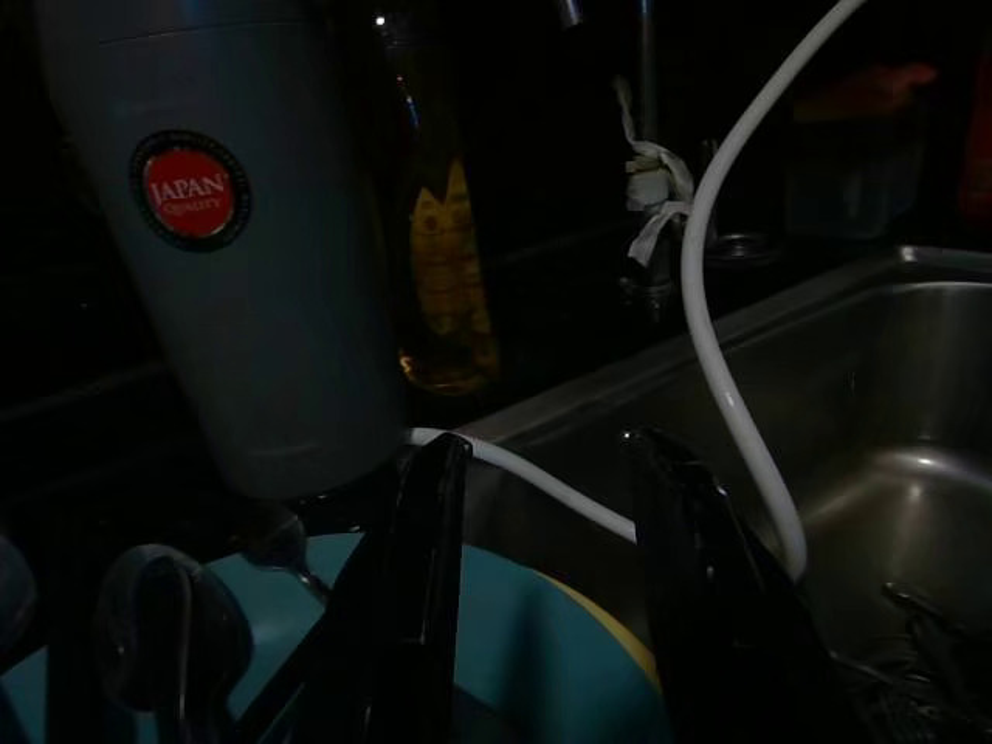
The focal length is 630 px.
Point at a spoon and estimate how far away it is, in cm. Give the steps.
Pixel: (154, 634)
Edges: (150, 712), (194, 560)
Apparent span = sqrt((194 - 150)^2 + (712 - 560)^2) = 158 px
Actual span: about 5.4 cm
Depth = focal length * actual span / apparent span = 630 * 5.4 / 158 = 21.5 cm
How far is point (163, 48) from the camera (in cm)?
23.5
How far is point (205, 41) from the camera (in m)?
0.24
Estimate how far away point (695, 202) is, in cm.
35.0
